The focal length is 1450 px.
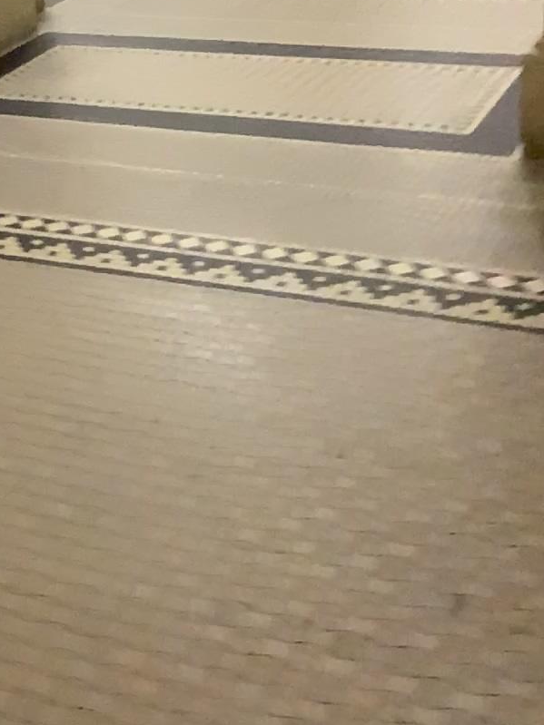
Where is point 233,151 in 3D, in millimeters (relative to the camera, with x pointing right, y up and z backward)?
(-85, 478, -3265)

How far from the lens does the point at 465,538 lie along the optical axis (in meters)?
1.97

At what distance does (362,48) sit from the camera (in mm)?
3895

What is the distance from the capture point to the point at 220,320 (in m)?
2.55

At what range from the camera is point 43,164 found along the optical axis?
3284 millimetres

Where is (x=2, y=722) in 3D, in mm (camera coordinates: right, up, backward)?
(-311, -412, -1705)

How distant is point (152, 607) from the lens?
6.15ft

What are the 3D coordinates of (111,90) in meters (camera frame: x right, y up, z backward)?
(-0.42, 0.71, -3.74)

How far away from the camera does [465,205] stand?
291 centimetres

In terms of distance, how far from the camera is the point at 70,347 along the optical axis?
250 cm

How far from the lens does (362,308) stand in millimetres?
2545

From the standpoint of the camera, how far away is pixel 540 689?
1.72 m
